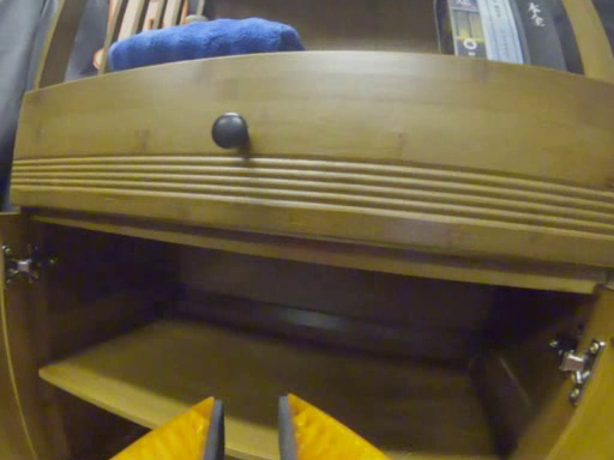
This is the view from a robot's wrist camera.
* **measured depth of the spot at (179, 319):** 60.0 cm.
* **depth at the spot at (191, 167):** 25.7 cm.
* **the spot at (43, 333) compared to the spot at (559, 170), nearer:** The spot at (559, 170).
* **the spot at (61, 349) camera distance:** 39.0 cm.
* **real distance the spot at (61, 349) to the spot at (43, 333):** 3.9 cm.
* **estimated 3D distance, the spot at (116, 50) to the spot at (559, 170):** 37.2 cm.
